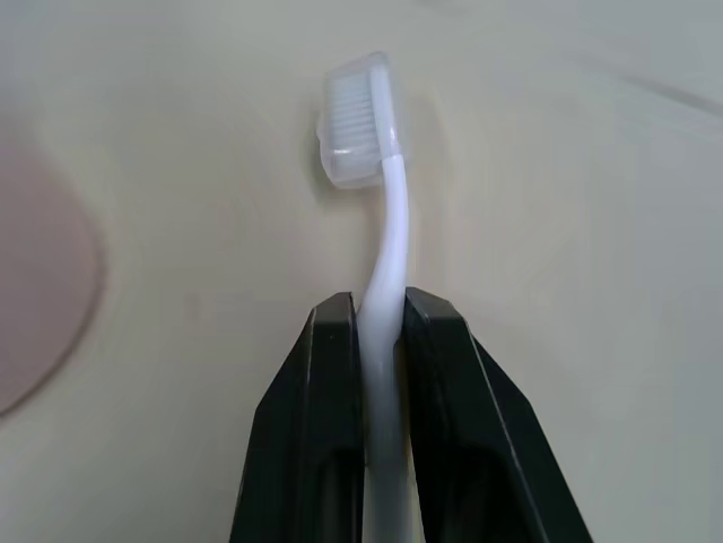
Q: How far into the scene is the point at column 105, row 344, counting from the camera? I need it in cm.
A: Around 11.7 centimetres
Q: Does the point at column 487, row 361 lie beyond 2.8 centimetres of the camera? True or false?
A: True
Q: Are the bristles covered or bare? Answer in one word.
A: Covered
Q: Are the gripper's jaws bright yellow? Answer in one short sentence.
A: No, the jaws are black.
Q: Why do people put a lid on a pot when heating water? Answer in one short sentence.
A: A lid keeps the heat in, so the water boils sooner.
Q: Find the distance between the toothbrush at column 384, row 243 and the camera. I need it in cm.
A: Around 9.6 centimetres
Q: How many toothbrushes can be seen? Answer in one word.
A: One
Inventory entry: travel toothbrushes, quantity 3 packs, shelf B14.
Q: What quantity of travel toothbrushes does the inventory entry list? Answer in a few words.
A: 3 packs
